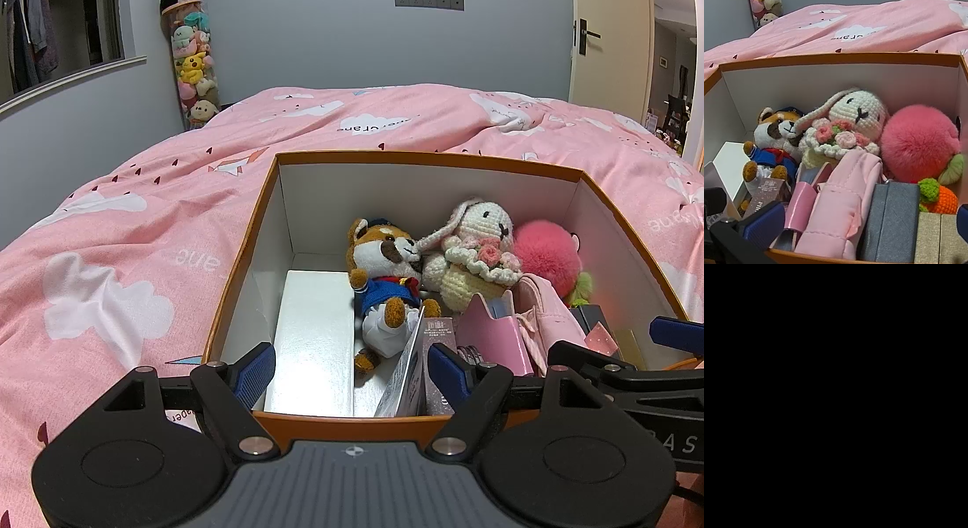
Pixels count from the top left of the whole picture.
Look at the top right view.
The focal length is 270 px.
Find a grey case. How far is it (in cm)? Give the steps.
Position in the image: (894, 220)
Endpoints: (867, 219), (917, 225)
Size in pixels = √((917 - 867)² + (225 - 219)²) = 50 px
Actual size ≈ 3.3 cm
Depth = focal length × actual size / size in pixels = 270 × 3.3 / 50 = 17.8 cm
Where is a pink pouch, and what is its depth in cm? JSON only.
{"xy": [841, 202], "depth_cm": 17.1}
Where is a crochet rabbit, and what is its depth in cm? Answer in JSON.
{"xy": [857, 116], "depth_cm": 26.7}
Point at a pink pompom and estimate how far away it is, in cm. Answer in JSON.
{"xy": [918, 141], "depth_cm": 25.5}
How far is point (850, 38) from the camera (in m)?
0.660
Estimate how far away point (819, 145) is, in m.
0.235
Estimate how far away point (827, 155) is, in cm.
23.4
